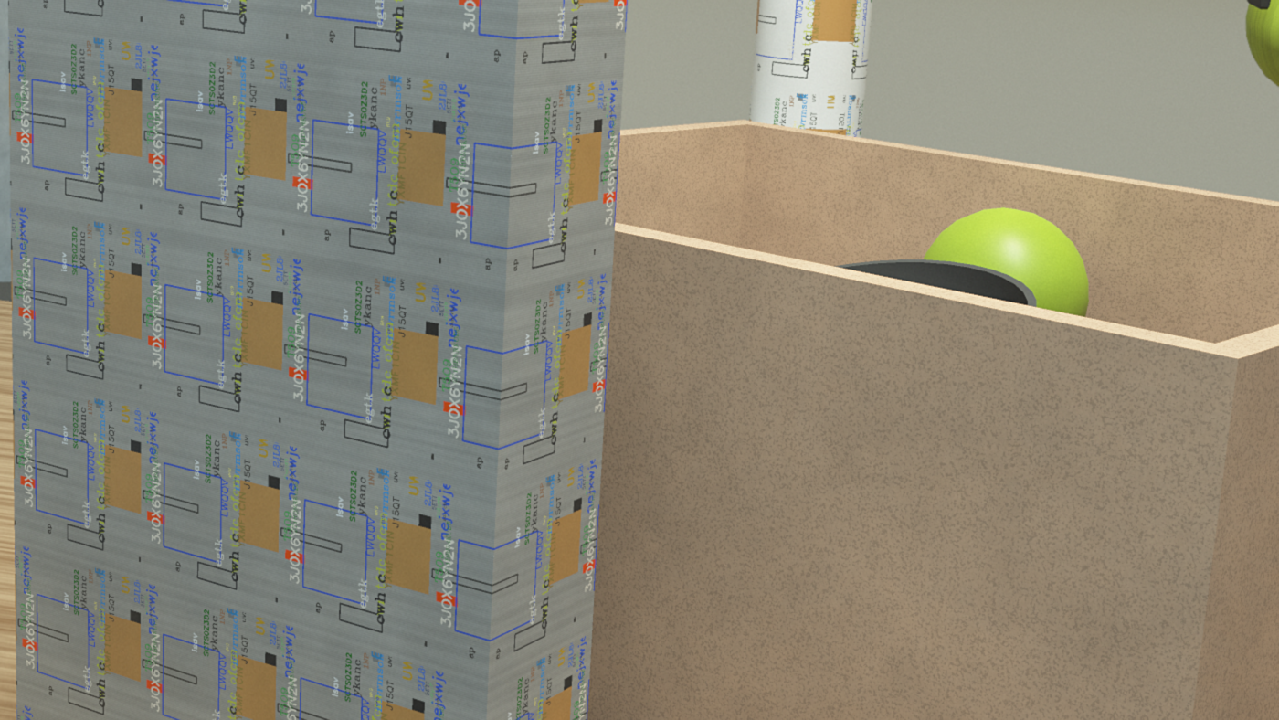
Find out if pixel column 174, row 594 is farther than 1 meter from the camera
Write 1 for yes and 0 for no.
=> 0
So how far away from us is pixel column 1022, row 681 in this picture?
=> Approx. 0.613 meters
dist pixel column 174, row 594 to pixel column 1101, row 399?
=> Approx. 0.300 meters
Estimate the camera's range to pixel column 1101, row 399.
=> Approx. 0.583 meters
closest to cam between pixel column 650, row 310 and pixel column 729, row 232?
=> Pixel column 650, row 310
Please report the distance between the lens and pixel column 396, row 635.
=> Approx. 0.622 meters
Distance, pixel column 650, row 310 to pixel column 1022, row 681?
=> Approx. 0.173 meters
